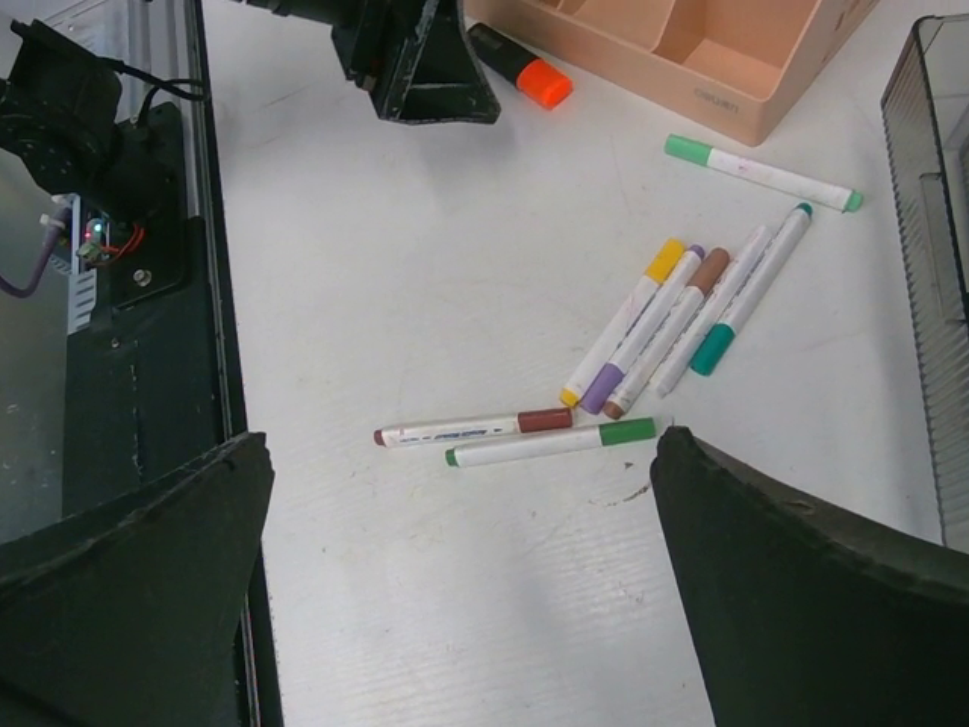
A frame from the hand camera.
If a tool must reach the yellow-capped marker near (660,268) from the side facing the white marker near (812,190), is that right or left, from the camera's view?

right

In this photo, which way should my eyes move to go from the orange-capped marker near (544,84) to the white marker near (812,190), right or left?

right

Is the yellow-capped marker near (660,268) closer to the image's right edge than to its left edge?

yes

